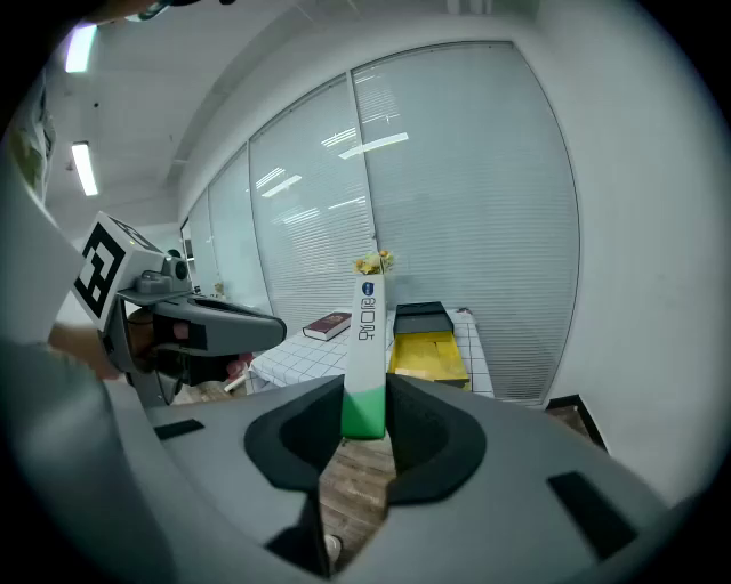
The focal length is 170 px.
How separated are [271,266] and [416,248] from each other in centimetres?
118.0

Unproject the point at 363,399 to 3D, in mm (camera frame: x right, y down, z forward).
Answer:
(-2, 62, 90)

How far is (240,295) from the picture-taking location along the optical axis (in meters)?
1.730

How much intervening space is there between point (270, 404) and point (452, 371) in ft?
1.567

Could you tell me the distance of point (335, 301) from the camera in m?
1.161

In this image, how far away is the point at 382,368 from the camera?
0.101 metres

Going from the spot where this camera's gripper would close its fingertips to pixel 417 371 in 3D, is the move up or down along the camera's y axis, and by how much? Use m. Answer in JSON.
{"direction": "down", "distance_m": 0.171}

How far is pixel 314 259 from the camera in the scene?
114.5 cm

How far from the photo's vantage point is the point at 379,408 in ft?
0.275

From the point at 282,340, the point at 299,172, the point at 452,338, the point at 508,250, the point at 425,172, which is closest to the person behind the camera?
the point at 282,340

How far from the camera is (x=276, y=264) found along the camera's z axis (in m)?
1.321

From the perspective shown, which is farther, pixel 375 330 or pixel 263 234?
pixel 263 234

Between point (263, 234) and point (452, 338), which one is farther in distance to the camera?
point (263, 234)

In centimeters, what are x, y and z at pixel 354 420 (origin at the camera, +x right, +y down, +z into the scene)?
(-0.7, 7.1, 8.2)

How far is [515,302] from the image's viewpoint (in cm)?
72.4

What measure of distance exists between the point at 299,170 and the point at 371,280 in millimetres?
1295

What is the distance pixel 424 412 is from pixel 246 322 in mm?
133

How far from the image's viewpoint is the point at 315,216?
3.453 feet

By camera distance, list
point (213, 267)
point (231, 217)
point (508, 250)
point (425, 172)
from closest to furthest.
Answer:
point (508, 250)
point (425, 172)
point (231, 217)
point (213, 267)

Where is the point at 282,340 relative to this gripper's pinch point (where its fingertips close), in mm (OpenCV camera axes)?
(-70, -8, 40)

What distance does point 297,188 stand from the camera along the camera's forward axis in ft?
3.473

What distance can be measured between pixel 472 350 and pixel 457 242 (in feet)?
1.747

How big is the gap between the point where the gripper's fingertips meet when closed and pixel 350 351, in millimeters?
14

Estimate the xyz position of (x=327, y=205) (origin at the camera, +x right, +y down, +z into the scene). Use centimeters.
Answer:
(-24.9, -53.6, 100.2)

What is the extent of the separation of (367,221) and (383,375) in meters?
0.941

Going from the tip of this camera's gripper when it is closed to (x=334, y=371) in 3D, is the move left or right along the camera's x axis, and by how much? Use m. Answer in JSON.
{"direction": "left", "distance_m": 0.096}

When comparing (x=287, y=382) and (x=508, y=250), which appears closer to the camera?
(x=287, y=382)
